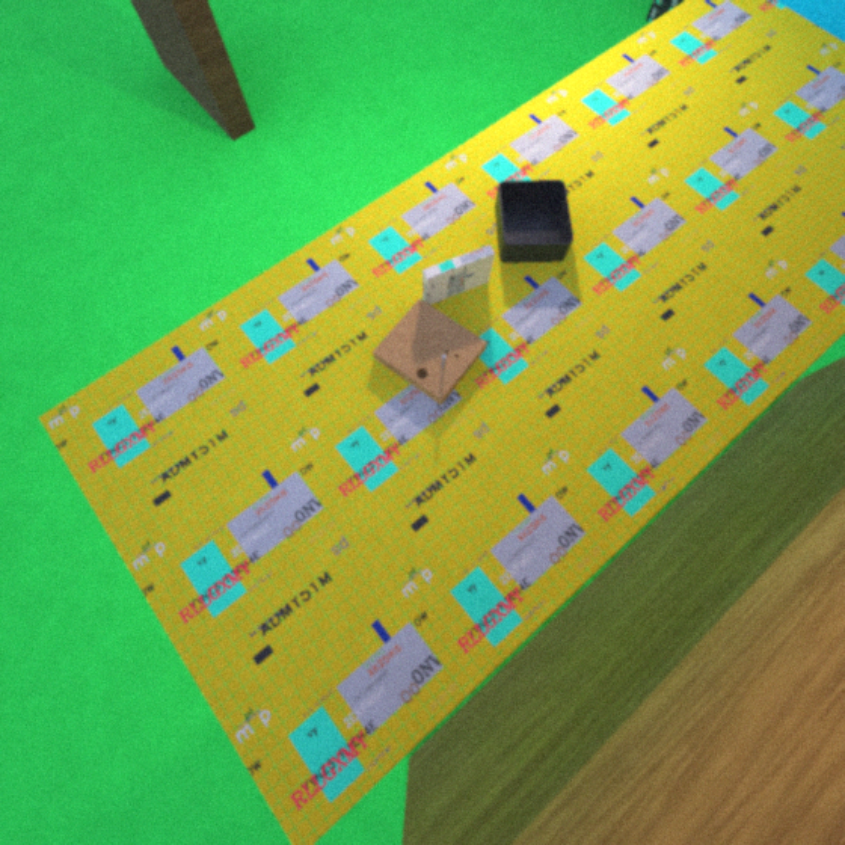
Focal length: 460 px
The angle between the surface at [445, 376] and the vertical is 89°.
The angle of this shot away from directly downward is 18°.
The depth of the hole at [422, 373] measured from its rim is 0.013 metres.
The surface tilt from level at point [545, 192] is 89°.
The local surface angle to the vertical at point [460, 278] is 0°.
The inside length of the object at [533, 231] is 0.112 metres.
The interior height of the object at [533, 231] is 0.038 metres.
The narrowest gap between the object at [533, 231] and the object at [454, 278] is 0.036 metres.
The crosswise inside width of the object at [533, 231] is 0.096 metres.
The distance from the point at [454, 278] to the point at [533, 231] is 0.175 metres.
